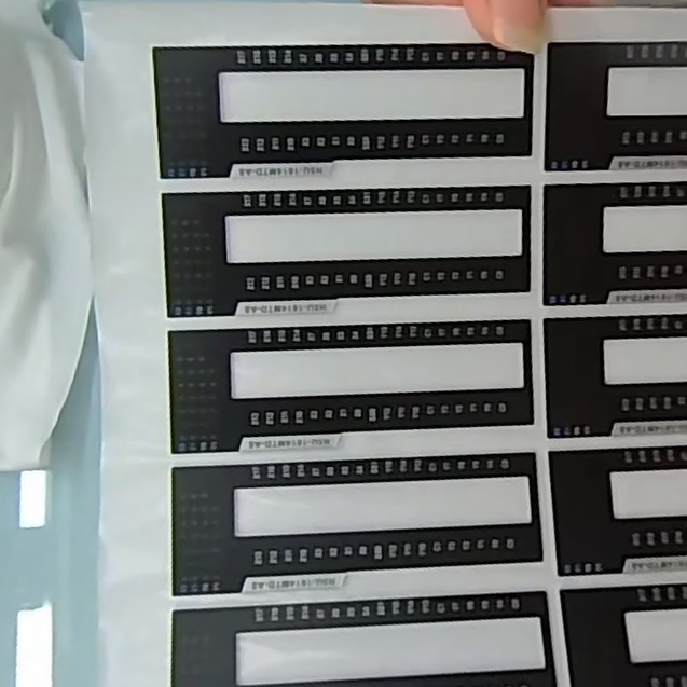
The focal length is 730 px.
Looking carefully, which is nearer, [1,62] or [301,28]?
[301,28]

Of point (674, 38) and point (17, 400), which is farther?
point (17, 400)

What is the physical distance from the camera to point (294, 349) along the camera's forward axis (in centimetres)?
17.6

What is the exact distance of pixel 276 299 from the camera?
174 mm

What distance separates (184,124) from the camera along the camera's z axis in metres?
0.167

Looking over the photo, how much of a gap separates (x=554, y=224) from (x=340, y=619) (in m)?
0.107

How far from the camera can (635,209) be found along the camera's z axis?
17.7 centimetres

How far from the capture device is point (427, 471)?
6.98 inches

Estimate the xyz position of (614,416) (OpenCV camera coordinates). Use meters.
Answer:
(0.067, 0.018, 0.181)

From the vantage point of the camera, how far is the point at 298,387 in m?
0.176

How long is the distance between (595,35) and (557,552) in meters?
0.123

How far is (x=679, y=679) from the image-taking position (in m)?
0.173

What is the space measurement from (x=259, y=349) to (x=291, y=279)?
0.061 feet

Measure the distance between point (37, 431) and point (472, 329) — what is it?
0.148 m

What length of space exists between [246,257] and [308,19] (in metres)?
0.056

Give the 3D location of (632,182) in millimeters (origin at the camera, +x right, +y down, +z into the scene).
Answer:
(70, -39, 176)

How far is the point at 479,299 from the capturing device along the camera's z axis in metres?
0.178

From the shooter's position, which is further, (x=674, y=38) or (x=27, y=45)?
(x=27, y=45)

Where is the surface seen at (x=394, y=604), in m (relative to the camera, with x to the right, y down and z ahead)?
(0.012, 0.061, 0.173)

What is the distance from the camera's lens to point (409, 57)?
0.547ft
